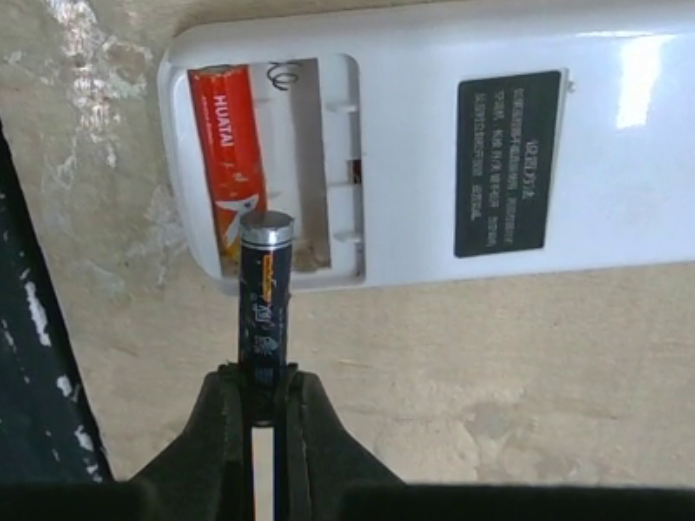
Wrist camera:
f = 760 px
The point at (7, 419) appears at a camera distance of 188 millimetres.
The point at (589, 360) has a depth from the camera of 196 millimetres.
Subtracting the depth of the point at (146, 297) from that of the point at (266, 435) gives -74 millimetres.
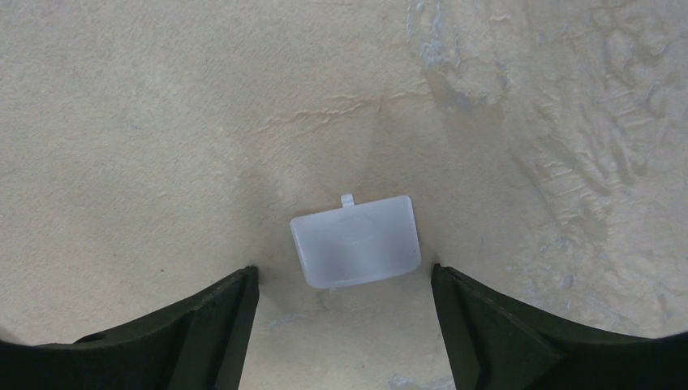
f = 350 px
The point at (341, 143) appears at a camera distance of 131 millimetres.
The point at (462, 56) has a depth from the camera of 119 millimetres.
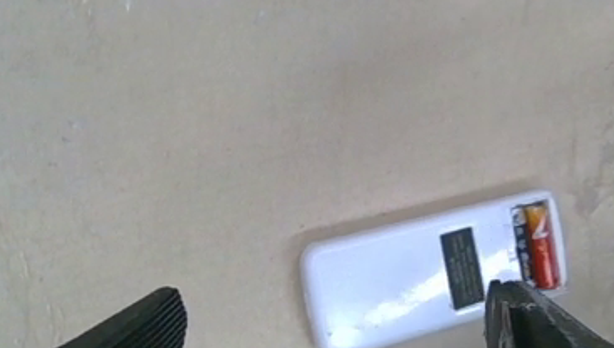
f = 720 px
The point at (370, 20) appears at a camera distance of 338 millimetres.
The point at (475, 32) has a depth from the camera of 351 millimetres.
